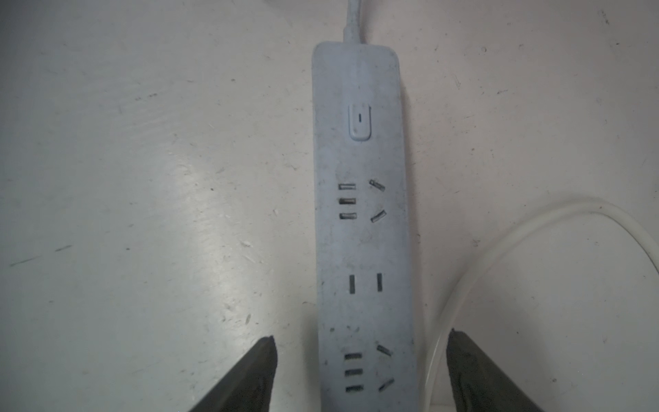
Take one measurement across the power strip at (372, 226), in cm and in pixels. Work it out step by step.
True size: about 4.4 cm
Edge pixels: (315, 228), (408, 225)
Apparent size = sqrt((408 - 315)^2 + (228 - 225)^2) = 93 px
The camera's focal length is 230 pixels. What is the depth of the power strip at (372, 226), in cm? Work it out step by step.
Distance from the camera = focal length * true size / apparent size = 230 * 4.4 / 93 = 10.9 cm
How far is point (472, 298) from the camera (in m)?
0.142
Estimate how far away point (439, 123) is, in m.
0.150
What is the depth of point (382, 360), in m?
0.101
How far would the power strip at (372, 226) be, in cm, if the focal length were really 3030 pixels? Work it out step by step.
Distance from the camera = focal length * true size / apparent size = 3030 * 4.4 / 93 = 143.4 cm
